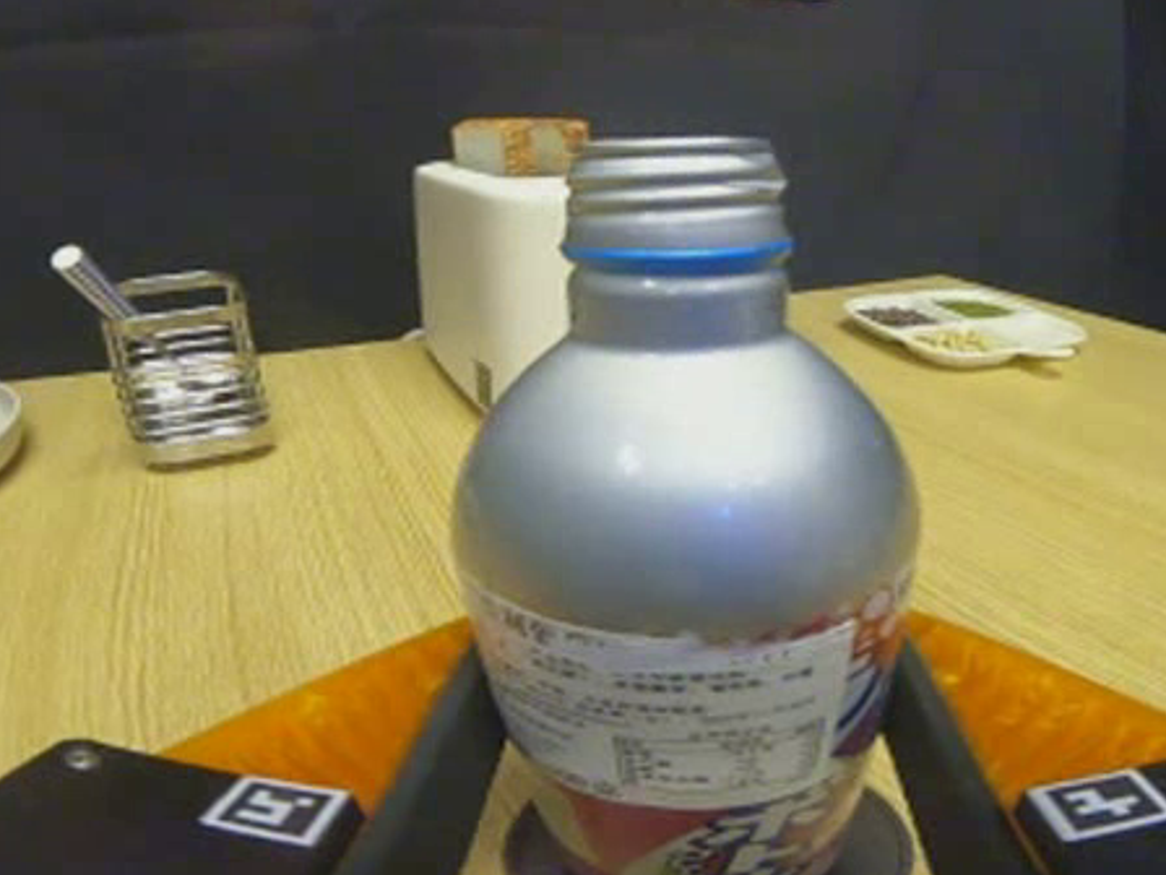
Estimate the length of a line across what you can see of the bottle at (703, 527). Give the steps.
True span ≈ 5.8 cm
Endpoints: (454, 527), (917, 527)
Apparent span = 917 - 454 = 463 px
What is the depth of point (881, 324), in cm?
51.9
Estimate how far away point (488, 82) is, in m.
0.528
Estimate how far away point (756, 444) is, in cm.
9.5
